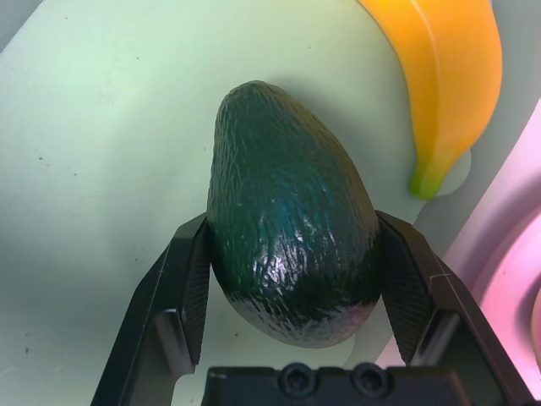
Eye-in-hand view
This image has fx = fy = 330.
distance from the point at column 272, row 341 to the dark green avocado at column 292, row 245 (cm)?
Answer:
My estimate is 7.6cm.
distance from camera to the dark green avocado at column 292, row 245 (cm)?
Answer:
I'd say 9.1cm.
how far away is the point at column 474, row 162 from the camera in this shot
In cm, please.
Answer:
15.5cm from the camera.
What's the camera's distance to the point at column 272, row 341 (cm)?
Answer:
Around 14.8cm.
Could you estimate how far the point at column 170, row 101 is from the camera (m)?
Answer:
It's 0.144m away.
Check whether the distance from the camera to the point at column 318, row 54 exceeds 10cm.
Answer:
Yes
